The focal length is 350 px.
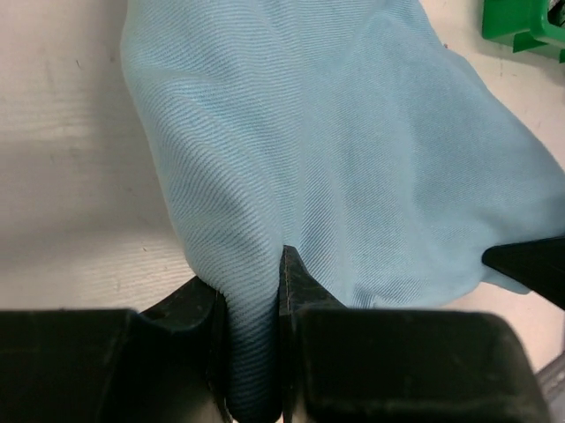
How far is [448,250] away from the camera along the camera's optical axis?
0.26 metres

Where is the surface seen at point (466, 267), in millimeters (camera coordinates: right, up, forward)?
(145, -40, 262)

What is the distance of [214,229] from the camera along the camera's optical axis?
0.10m

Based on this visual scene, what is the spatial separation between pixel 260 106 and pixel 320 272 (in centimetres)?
8.7

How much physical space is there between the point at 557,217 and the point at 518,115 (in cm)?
25.2

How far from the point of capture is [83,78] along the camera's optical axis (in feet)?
0.61

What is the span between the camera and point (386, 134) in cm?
23.4

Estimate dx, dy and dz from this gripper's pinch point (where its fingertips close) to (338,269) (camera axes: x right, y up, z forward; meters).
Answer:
(0.040, -0.013, 0.041)

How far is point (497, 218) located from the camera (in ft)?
0.83

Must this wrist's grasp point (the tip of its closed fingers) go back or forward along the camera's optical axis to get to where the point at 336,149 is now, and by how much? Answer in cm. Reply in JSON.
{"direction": "forward", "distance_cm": 5.9}

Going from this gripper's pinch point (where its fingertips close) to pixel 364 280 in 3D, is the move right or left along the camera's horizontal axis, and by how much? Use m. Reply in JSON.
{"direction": "right", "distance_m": 0.059}

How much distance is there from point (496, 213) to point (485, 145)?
0.164 ft

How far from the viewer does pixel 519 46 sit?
15.09 inches

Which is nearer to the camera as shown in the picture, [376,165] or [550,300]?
[376,165]

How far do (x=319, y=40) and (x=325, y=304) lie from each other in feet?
0.56

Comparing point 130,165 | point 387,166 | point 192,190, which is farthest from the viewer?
point 387,166

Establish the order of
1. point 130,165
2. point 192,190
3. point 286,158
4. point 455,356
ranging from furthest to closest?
point 130,165 → point 286,158 → point 192,190 → point 455,356

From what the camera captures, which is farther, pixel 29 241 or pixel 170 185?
pixel 29 241

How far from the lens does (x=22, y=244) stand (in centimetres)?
18.1

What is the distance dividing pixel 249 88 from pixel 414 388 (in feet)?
0.45

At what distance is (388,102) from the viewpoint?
23.5 centimetres

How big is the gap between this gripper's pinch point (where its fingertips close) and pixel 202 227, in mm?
52

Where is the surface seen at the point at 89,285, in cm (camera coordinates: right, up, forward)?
(-10.9, -4.1, 20.1)

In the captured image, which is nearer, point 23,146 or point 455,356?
point 455,356

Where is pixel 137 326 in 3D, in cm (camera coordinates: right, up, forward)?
(-1.4, -1.1, 3.5)

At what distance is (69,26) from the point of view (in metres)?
0.18
